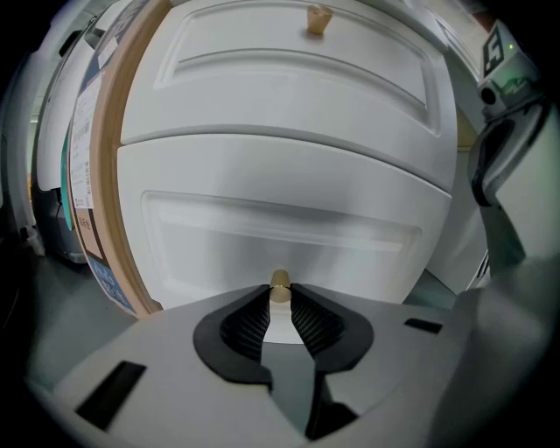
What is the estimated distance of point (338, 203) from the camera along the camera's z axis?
0.308 feet

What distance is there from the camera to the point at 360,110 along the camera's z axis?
70 millimetres

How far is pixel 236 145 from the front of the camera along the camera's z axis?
0.267 ft

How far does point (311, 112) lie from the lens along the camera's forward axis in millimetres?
73

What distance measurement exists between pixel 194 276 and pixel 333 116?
7.35 inches

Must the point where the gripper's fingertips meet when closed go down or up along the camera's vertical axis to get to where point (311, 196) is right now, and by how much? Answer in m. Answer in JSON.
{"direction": "up", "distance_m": 0.072}

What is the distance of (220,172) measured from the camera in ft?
0.29

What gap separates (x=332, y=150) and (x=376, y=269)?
0.405 feet

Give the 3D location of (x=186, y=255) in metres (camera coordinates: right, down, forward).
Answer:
(-0.090, 0.033, 0.112)

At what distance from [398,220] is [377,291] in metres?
0.09

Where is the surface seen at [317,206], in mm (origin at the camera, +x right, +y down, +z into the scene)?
(28, -12, 95)

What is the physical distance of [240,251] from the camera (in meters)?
0.11

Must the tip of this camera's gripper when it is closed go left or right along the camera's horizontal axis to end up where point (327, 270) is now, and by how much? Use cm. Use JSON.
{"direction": "right", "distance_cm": 3.7}

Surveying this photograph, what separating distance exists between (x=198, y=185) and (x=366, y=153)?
0.13 meters

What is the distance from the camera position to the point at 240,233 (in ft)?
0.34

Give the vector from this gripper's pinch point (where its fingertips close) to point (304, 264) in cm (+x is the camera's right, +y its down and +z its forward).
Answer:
(1.4, -1.6, 0.2)

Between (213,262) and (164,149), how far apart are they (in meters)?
0.11

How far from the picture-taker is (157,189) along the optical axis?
90 millimetres

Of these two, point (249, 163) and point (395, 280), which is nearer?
point (249, 163)

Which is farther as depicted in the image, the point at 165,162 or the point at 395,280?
the point at 395,280

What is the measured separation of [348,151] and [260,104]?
7.0cm

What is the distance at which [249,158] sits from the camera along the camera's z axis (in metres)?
0.09

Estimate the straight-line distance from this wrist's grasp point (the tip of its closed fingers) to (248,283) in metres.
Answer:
0.04

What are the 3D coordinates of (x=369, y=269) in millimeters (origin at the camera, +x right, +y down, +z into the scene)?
(92, 48, 115)
